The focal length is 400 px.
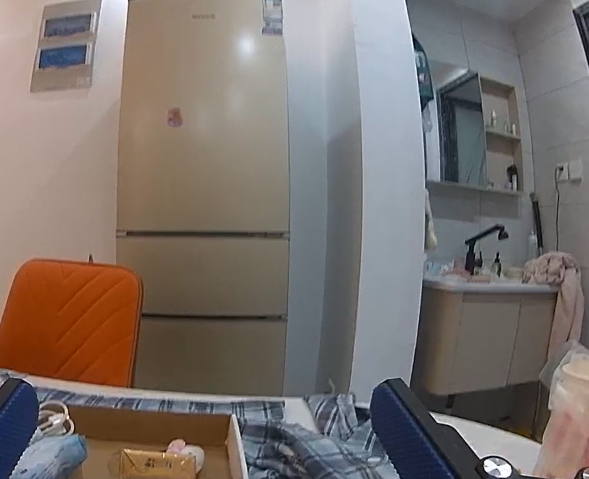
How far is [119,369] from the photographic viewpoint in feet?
1.765

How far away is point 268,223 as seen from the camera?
117.4 centimetres

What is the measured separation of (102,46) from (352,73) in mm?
1135

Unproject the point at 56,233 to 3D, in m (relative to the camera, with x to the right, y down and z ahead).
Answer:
(-1.028, -0.036, 1.522)

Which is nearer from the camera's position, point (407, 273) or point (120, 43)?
point (407, 273)

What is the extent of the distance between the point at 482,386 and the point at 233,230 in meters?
1.164

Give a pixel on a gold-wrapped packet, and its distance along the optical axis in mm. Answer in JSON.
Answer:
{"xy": [158, 464], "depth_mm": 217}

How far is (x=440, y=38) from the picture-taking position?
1.839 meters

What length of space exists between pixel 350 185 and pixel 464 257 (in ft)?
2.575

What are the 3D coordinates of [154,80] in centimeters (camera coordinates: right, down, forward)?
(-41.0, -50.0, 111.0)

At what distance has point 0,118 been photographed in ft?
4.784

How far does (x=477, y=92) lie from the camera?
181.2 cm

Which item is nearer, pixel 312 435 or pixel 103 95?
pixel 312 435

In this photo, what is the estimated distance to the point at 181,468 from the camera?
22.3 centimetres

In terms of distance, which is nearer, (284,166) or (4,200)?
(284,166)

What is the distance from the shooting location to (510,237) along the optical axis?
1.874 meters

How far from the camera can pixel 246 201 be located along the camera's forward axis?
1162 mm

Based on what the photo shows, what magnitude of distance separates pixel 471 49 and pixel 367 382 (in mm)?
1773
